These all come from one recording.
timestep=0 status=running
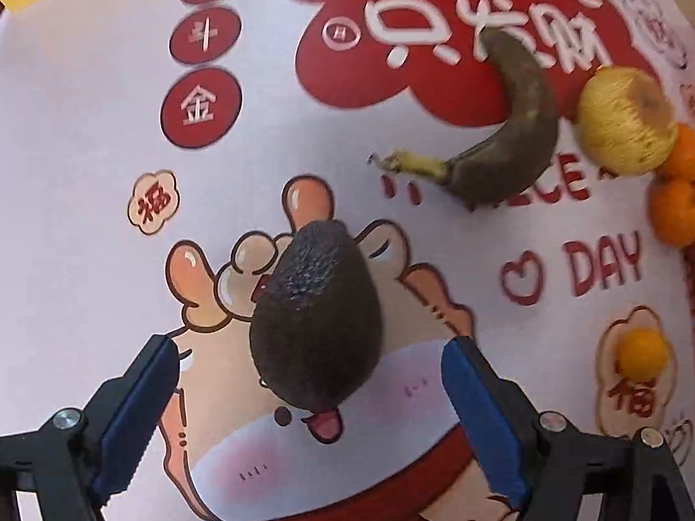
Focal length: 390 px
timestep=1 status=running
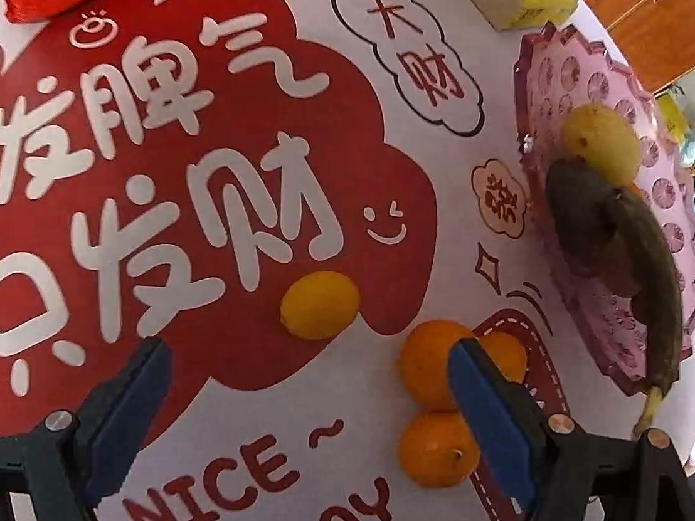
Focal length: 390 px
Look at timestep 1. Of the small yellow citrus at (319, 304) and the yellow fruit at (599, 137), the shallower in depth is the small yellow citrus.
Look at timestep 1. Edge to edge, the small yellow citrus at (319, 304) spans 3.6 cm.
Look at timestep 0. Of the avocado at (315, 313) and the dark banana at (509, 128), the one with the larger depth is the dark banana.
